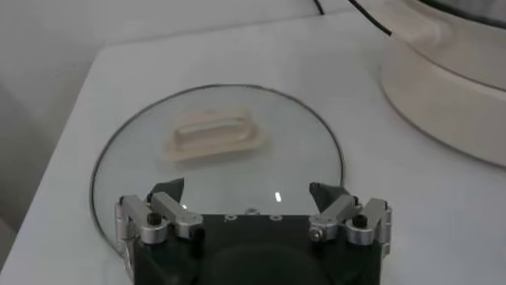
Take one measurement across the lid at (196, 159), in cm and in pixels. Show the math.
Physical span ≈ 28.1 cm
Edge pixels: (93, 174), (334, 139)
Apparent span = sqrt((334 - 93)^2 + (174 - 139)^2) = 244 px
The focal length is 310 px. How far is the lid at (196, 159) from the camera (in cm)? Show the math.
Depth = focal length * physical span / apparent span = 310 * 28.1 / 244 = 35.7 cm
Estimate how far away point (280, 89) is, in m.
0.451
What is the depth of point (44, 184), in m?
0.356
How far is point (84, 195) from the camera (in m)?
0.339
